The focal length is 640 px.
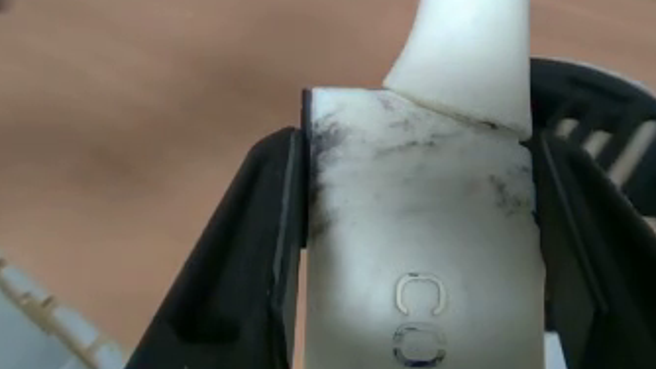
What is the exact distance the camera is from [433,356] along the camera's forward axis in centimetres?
11.4

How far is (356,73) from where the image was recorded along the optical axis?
2.231 feet

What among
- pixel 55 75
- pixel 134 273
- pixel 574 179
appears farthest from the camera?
pixel 55 75

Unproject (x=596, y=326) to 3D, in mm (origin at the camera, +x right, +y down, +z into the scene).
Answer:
(37, 20, 87)

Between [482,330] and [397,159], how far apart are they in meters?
0.04

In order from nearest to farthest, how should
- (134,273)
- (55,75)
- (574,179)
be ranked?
(574,179), (134,273), (55,75)

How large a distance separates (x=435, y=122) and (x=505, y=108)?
0.045 ft

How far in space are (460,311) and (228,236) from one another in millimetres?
44

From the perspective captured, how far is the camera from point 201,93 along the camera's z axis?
2.281 ft

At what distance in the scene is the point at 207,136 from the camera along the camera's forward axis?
64.5cm

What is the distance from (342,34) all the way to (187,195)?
10.91 inches

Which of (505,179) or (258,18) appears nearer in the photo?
(505,179)

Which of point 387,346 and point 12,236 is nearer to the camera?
point 387,346

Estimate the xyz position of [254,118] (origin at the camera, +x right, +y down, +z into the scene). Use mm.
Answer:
(-73, -67, 654)

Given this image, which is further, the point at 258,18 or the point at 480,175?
the point at 258,18

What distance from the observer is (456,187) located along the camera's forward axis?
0.12 meters

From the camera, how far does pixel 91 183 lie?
620 mm

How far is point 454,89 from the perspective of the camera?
12.2cm

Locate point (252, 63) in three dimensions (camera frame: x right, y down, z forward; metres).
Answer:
(-0.083, -0.135, 0.722)

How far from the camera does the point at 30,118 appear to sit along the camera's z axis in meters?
0.71

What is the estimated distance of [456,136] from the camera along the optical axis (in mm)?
121

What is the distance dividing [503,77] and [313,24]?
2.179 feet
